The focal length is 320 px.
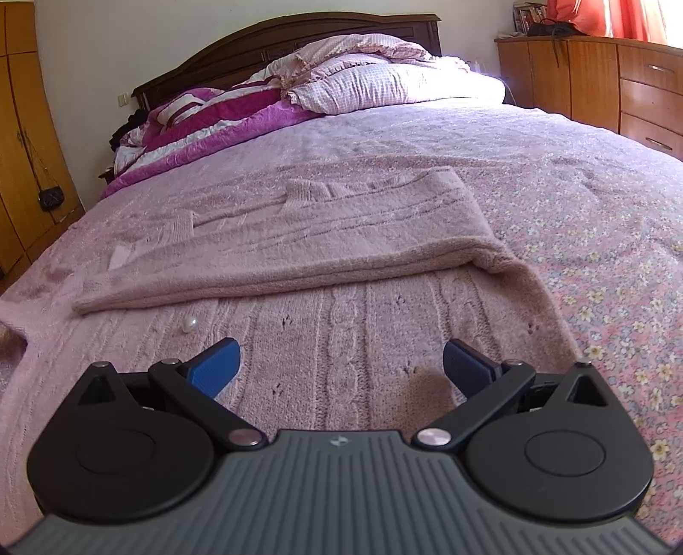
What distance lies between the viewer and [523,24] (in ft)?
4.812

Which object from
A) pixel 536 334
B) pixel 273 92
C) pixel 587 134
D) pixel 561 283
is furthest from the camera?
pixel 273 92

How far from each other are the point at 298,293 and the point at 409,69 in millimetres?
1274

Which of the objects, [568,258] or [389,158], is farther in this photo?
[389,158]

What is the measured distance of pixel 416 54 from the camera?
112.6cm

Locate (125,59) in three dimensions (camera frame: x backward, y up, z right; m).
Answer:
(-1.486, 1.547, -1.555)

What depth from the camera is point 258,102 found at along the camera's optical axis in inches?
55.54

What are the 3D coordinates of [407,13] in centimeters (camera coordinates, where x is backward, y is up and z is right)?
(-157.0, 177.4, 44.7)

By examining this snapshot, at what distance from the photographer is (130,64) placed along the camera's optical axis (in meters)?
1.521

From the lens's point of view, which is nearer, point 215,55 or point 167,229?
point 167,229

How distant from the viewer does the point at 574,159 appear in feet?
1.139

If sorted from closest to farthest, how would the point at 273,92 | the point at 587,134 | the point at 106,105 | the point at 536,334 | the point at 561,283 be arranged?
the point at 536,334 < the point at 561,283 < the point at 587,134 < the point at 273,92 < the point at 106,105

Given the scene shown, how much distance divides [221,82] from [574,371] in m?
2.238

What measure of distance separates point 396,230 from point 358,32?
81.02 inches

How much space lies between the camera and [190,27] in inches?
57.81

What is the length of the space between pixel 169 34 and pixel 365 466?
249.6cm

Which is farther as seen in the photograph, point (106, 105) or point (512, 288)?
point (106, 105)

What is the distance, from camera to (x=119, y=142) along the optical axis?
1.627 meters

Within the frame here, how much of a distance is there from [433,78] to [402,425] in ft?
4.477

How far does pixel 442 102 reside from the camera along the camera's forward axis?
107.1cm

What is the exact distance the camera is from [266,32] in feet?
5.098

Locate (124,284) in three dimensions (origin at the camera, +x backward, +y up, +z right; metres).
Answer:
(-0.256, -0.008, -0.208)

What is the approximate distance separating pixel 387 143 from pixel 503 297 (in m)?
0.472
